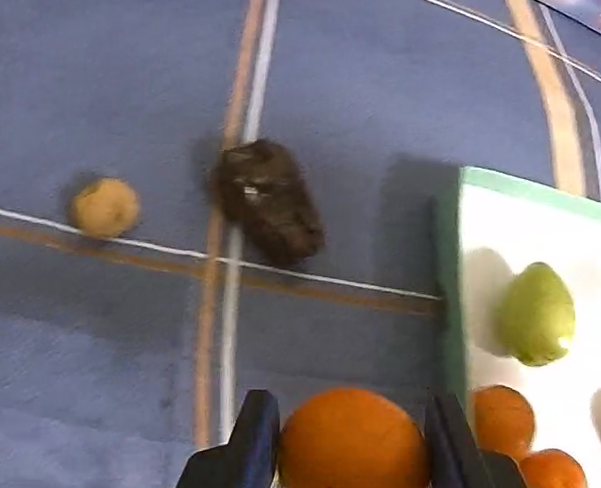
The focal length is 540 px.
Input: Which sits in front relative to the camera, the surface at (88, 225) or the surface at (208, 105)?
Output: the surface at (88, 225)
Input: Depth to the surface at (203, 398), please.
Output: about 7.9 inches
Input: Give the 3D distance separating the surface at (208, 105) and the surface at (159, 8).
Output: about 2.8 inches
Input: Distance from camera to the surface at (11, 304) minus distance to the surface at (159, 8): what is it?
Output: about -3.1 inches
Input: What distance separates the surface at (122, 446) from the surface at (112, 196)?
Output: about 3.8 inches
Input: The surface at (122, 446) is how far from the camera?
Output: about 7.2 inches
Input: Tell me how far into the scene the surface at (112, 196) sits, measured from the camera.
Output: about 8.1 inches
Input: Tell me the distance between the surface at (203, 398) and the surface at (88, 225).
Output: about 3.2 inches
